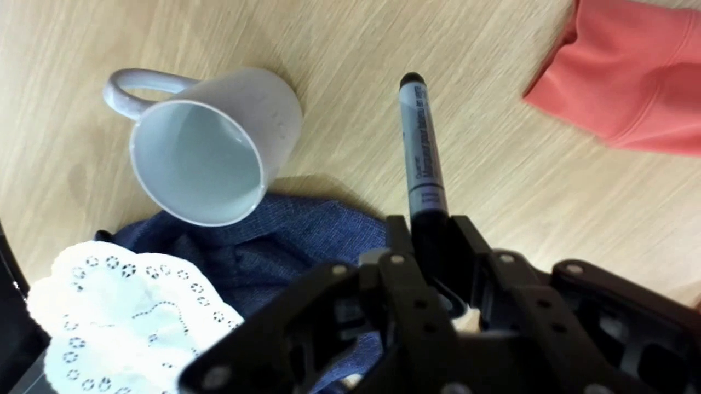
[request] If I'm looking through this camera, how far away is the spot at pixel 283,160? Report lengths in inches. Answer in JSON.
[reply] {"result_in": 12.1}
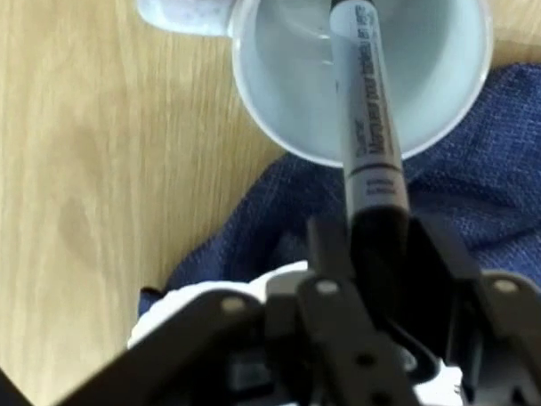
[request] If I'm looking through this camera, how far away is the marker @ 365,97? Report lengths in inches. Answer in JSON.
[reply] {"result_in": 7.8}
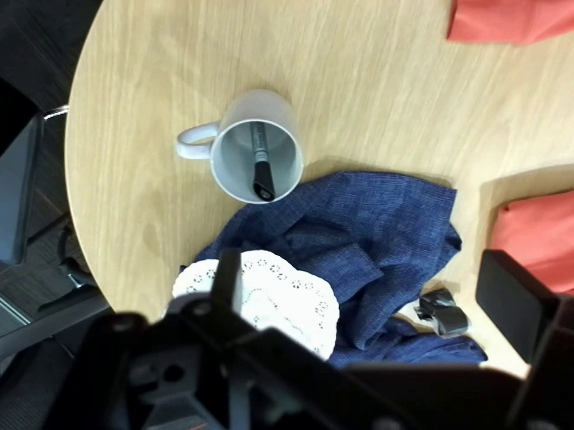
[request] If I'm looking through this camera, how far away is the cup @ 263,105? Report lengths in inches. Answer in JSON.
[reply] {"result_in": 17.7}
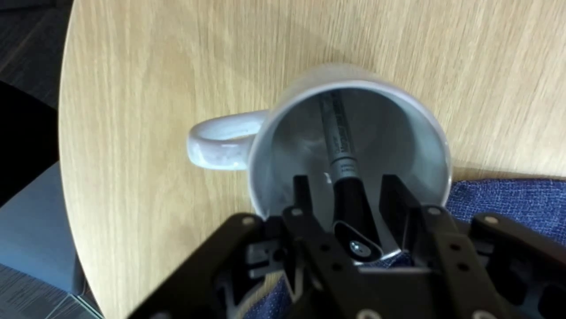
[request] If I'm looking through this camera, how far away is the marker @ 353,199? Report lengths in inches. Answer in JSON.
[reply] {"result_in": 6.1}
